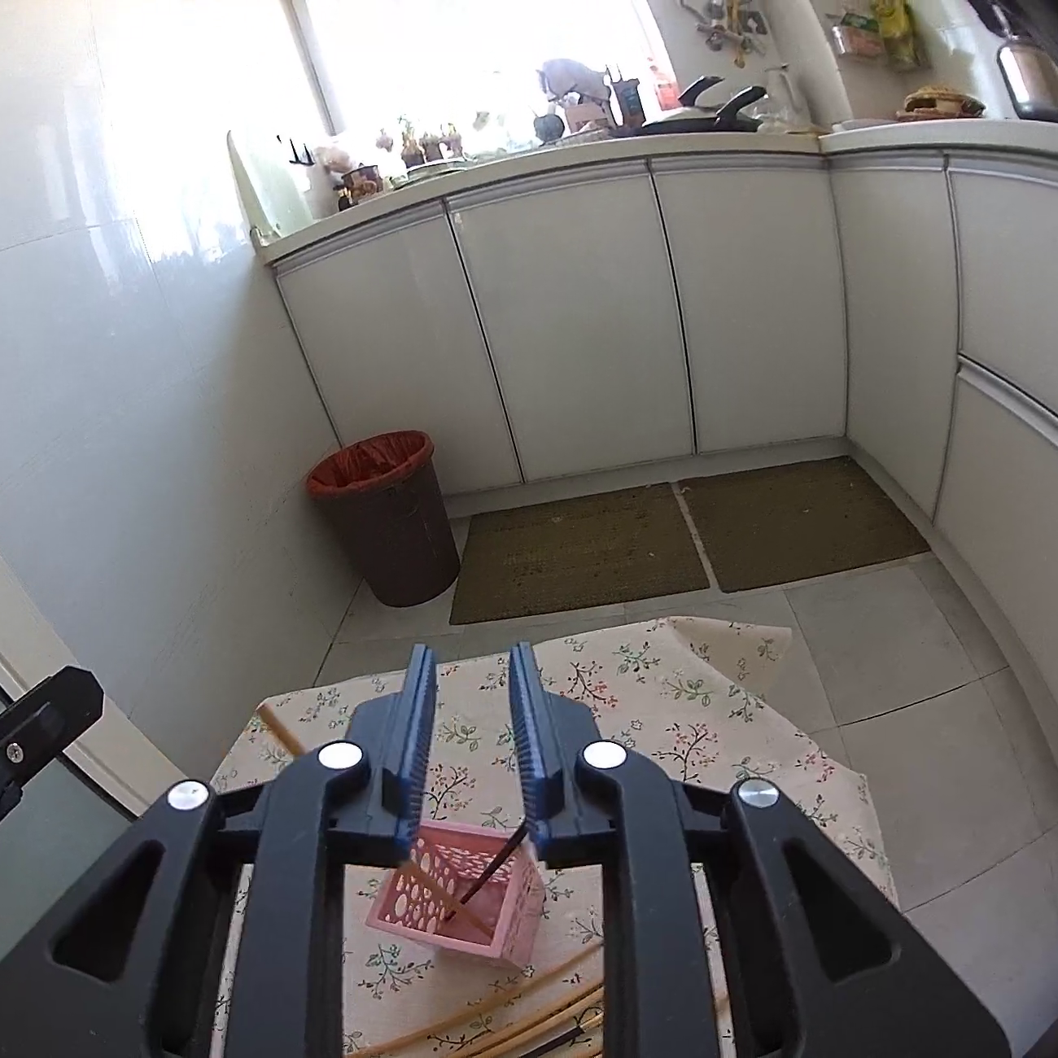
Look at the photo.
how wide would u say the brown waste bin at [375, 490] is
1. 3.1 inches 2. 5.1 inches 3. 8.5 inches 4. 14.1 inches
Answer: 3
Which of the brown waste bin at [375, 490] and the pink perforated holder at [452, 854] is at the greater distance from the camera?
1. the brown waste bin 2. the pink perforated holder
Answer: 1
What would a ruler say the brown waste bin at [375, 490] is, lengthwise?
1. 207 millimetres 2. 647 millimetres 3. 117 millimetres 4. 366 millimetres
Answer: 4
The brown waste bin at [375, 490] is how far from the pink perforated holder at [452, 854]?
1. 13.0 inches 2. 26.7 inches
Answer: 2
